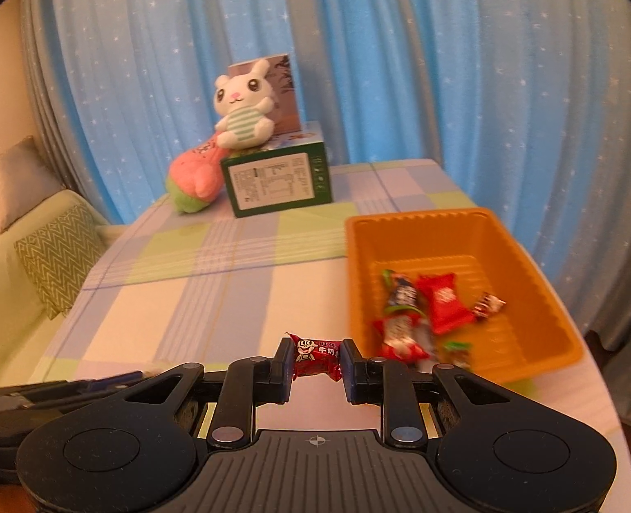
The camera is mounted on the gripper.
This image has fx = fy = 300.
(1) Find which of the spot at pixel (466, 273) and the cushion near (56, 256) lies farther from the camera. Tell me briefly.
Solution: The cushion near (56, 256) lies farther out.
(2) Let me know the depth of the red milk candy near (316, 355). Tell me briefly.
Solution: About 5.0 inches.
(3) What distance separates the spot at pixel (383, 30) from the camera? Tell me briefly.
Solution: 25.2 inches, roughly.
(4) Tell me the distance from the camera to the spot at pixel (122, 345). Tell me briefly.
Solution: 14.4 inches, roughly.
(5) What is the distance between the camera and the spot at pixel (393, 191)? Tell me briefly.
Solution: I'd say 24.1 inches.
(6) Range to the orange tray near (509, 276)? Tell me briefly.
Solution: Somewhere near 12.4 inches.
